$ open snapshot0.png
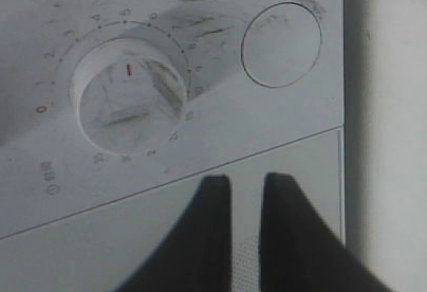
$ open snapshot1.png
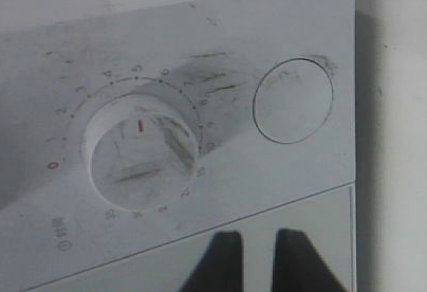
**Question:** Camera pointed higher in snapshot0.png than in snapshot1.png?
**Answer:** no

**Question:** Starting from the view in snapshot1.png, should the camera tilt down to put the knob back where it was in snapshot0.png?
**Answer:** yes

